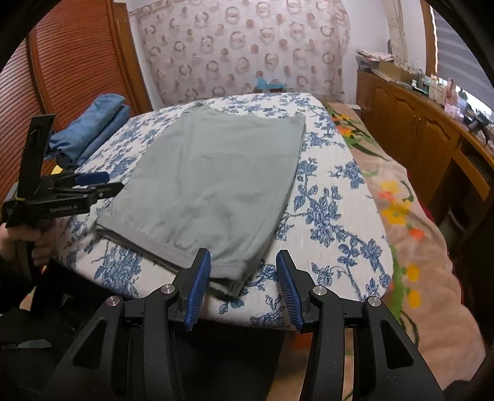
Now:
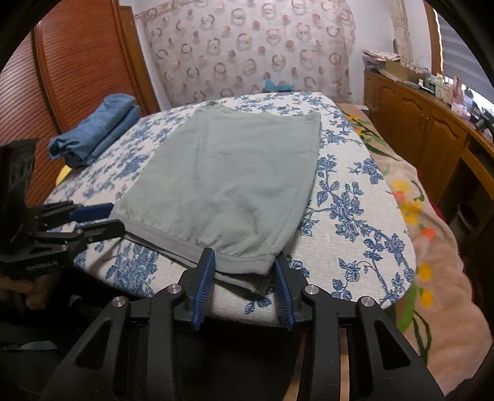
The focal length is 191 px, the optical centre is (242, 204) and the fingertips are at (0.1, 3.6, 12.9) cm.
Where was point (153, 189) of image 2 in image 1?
[138, 192]
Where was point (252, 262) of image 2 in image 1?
[225, 267]
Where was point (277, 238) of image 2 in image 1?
[250, 245]
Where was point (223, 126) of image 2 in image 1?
[209, 129]
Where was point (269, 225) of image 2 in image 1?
[244, 230]
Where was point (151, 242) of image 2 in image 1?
[136, 244]
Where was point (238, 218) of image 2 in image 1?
[215, 223]
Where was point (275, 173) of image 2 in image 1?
[254, 178]
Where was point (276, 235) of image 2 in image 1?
[249, 242]
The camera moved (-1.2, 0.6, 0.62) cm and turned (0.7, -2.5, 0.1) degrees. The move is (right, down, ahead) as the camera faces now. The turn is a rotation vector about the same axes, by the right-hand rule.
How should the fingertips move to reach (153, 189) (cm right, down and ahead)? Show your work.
Same point in image 1: (138, 192)
Lens distortion: too large to triangulate
Estimated depth ≈ 19.4 cm
Right of the camera ≈ -9.8 cm
Down from the camera ≈ -1.6 cm
Offset = (right, down, depth) − fingertips = (-9.8, -1.6, 19.4) − (0.1, 3.6, 12.9) = (-9.9, -5.2, 6.5) cm
Would closing now pinch that exact spot? no
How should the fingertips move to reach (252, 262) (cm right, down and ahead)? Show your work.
Same point in image 1: (225, 267)
Lens distortion: small
Corrected for the turn = (225, 267) rotated by (-0.7, 2.5, -0.1) degrees = (233, 269)
Shift in x = 233 − 252 = -19 px
Pixels from centre = 233 − 242 = -9 px
Depth = (focal length × move right − pixels from centre × move ahead) ÷ shift = (191 × (-1.2) − (-9) × 0.62) ÷ (-19) = (-229.2 − (-5.58)) ÷ (-19) = -223.62 ÷ (-19) = 11.8 cm
Right of the camera = (x − centre x) × depth ÷ focal length = (252 − 242) × 11.8 ÷ 191 = 0.6 cm
Down from the camera = (y − centre y) × depth ÷ focal length = (262 − 204) × 11.8 ÷ 191 = 3.6 cm
Offset = (right, down, depth) − fingertips = (0.6, 3.6, 11.8) − (0.1, 3.6, 12.9) = (0.5, 0.0, -1.1) cm
Would closing now pinch that exact spot? yes
